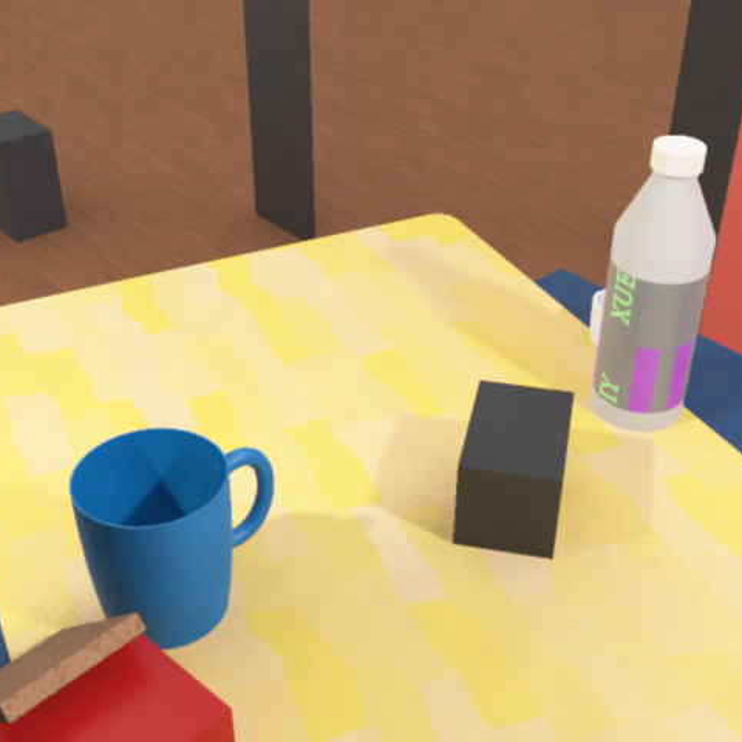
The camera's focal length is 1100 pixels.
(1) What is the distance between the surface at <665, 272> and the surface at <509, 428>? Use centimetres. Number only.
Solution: 13.4
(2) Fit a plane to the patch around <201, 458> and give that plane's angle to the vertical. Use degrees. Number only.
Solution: 1
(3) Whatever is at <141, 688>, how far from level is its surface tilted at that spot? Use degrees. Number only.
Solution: 0
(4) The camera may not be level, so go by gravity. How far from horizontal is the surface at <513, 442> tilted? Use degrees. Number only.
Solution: 0
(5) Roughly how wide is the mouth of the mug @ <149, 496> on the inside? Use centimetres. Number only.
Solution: 7.4
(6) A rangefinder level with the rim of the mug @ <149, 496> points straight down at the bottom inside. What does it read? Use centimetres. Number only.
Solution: 8.5
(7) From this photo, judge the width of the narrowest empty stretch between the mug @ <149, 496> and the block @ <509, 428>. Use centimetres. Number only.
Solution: 9.9
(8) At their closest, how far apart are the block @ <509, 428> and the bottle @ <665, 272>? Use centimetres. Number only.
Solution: 5.7
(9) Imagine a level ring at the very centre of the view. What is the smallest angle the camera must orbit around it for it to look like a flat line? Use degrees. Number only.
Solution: 34
